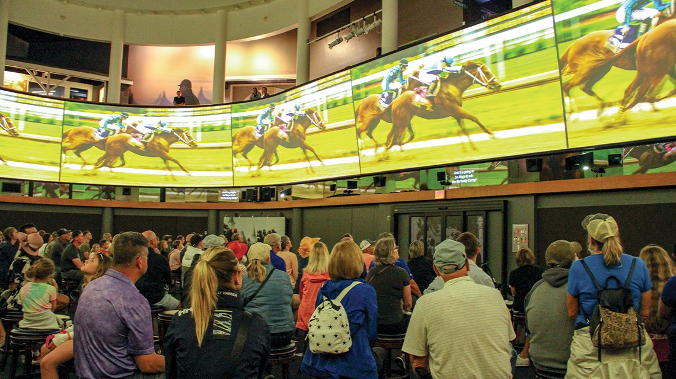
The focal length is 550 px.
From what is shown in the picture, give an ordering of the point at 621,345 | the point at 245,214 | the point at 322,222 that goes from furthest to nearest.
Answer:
the point at 245,214, the point at 322,222, the point at 621,345

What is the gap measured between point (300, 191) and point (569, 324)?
10871 millimetres

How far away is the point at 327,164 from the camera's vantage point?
1266cm

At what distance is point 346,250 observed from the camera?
363 cm

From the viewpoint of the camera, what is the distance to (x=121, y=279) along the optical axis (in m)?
2.92

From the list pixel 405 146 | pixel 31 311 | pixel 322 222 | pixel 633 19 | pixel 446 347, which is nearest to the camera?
pixel 446 347

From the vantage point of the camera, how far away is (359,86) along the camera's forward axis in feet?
37.1

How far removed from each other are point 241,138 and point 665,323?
12574 mm

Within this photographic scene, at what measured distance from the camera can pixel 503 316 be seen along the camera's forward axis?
2730 mm

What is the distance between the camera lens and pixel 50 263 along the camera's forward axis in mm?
5133

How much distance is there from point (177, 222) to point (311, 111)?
20.9 feet

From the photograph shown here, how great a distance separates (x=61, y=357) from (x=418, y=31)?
12.4 m

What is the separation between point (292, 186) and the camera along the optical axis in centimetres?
1441

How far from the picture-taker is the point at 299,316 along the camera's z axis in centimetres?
531

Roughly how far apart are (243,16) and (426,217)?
11.1m

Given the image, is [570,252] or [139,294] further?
[570,252]

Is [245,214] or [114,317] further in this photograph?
[245,214]

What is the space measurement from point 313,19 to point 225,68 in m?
3.73

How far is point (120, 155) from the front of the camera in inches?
626

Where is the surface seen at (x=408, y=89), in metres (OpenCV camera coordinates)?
(1.28, -1.82, 10.12)

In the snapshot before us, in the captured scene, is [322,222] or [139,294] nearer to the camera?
[139,294]

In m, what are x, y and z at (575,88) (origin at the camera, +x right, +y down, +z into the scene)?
(3.25, -1.38, 7.58)

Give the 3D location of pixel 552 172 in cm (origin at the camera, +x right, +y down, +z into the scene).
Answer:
(318, -26, 820)
